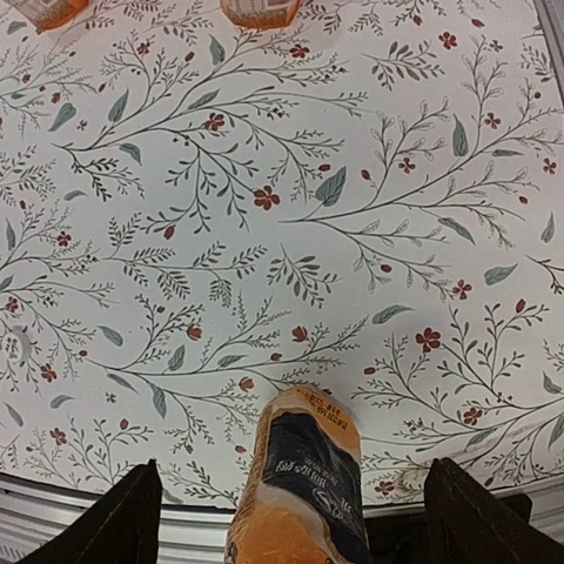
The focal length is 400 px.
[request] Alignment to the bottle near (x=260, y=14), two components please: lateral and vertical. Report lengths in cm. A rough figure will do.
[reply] left 2 and up 16
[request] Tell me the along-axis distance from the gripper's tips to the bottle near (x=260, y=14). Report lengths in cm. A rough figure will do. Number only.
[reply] 25
